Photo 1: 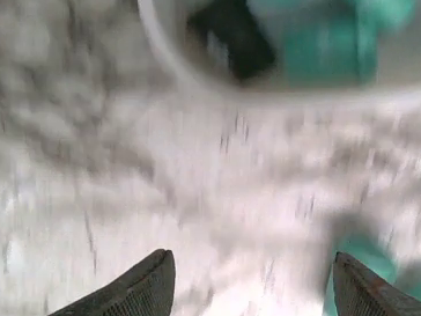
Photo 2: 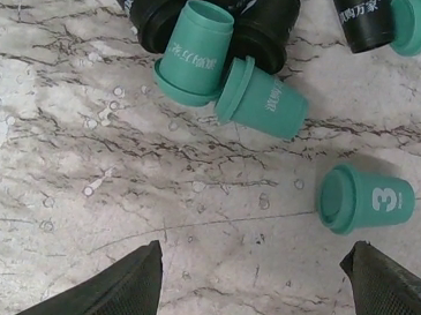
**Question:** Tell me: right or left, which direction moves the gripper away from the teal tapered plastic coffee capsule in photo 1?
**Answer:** left

